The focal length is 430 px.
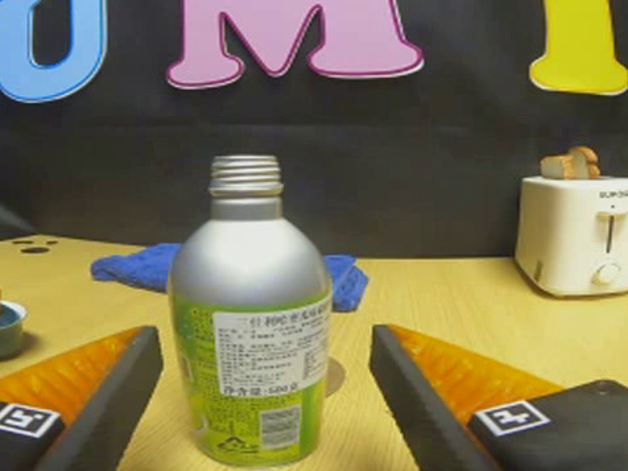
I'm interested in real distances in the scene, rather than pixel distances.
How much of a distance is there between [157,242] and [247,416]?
0.573m

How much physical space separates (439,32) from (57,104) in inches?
24.64

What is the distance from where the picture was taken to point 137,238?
69.2 cm

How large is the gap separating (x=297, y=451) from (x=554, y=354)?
0.781 ft

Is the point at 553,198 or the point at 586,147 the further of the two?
the point at 586,147

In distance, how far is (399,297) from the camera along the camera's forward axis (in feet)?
1.593

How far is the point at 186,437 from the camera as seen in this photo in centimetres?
22.1

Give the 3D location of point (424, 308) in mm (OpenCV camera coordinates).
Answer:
(122, 93, 448)

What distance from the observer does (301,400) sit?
0.183 meters

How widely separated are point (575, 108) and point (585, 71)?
0.204ft

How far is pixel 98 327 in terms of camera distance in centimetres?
37.7

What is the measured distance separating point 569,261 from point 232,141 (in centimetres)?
48.0

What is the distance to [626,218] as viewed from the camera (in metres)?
0.364

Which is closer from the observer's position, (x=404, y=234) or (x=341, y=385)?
(x=341, y=385)

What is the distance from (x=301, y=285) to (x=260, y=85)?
45.7 centimetres

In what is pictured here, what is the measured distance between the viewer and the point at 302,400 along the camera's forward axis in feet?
0.604

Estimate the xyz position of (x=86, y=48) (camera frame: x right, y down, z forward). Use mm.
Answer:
(-358, -330, 529)

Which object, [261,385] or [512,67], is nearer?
[261,385]

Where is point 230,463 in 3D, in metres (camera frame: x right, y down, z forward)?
(-0.040, 0.143, 0.195)

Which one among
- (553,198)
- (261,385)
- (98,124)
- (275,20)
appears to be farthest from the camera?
(98,124)

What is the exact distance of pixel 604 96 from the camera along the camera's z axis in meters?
0.464

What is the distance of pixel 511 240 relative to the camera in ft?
1.954

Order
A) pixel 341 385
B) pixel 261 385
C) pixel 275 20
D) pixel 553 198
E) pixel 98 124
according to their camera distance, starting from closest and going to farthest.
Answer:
pixel 261 385, pixel 341 385, pixel 553 198, pixel 275 20, pixel 98 124
